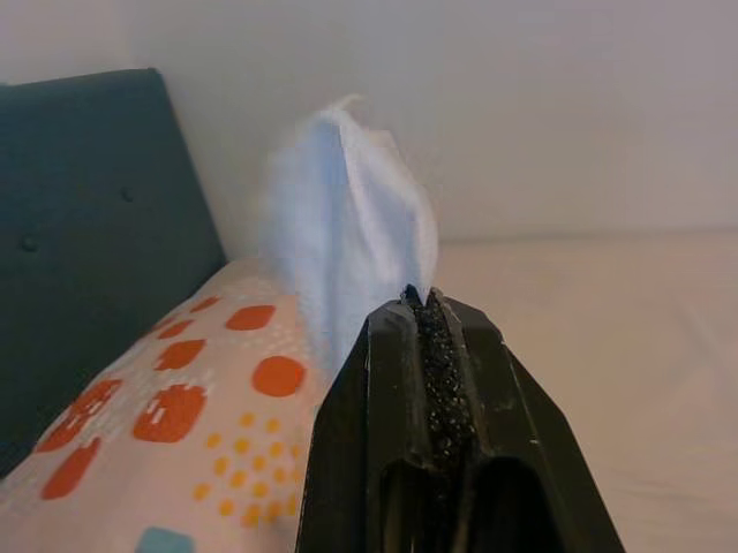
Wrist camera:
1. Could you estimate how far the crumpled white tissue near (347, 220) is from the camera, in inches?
4.8 inches
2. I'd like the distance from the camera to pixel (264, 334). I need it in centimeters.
55.8 centimeters
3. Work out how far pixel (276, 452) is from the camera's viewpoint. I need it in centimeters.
43.6 centimeters
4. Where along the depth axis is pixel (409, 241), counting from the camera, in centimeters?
10.6 centimeters
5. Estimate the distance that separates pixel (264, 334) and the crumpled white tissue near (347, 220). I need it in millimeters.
460 millimeters
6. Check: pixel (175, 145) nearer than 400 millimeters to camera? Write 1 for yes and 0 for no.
0
